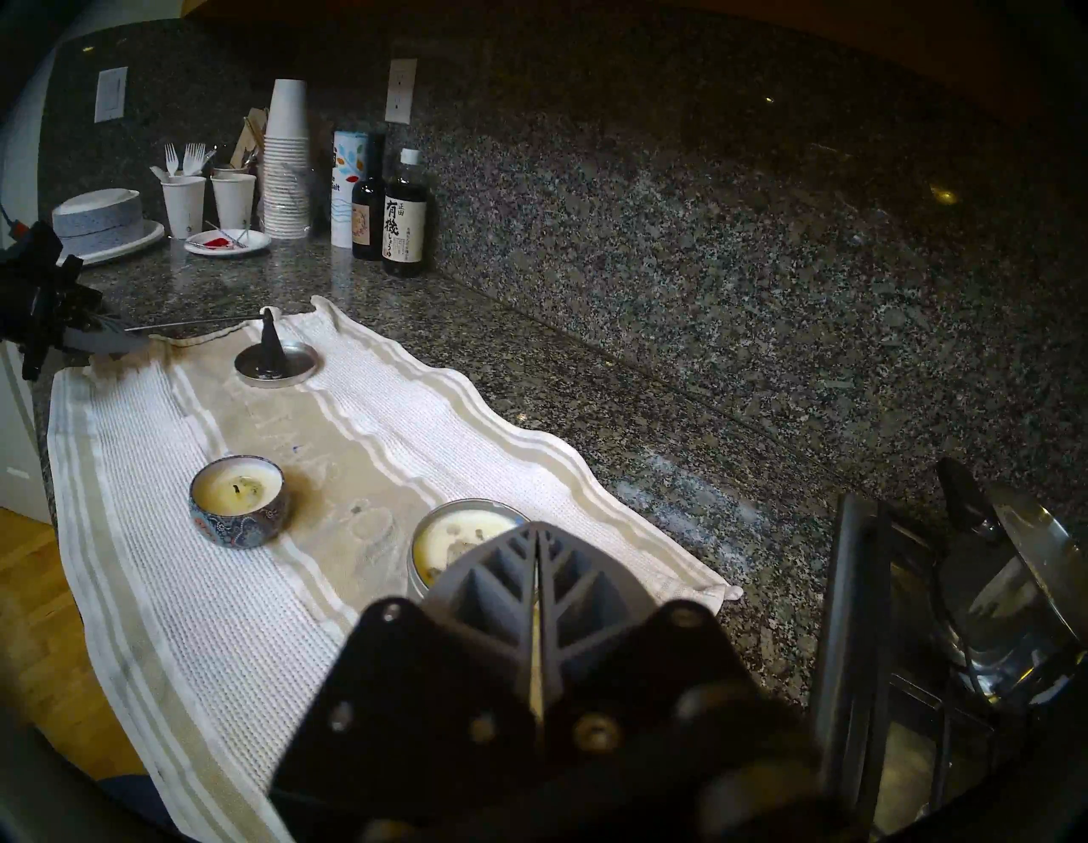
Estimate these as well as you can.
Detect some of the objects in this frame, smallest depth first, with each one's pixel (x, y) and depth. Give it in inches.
- striped cloth towel: [210, 658]; 7.3 in
- candle in tin: [454, 528]; 9.6 in
- round metal lid: [302, 360]; 16.6 in
- white paper cup: [184, 195]; 24.7 in
- white paper cup: [287, 119]; 25.2 in
- dark sauce bottle: [403, 223]; 25.4 in
- dark sauce bottle: [368, 193]; 26.7 in
- stack of paper cups: [348, 150]; 26.7 in
- small white plate: [252, 241]; 26.8 in
- stack of paper cups: [285, 168]; 27.0 in
- white paper cup: [233, 193]; 27.2 in
- white plastic fork: [194, 154]; 27.7 in

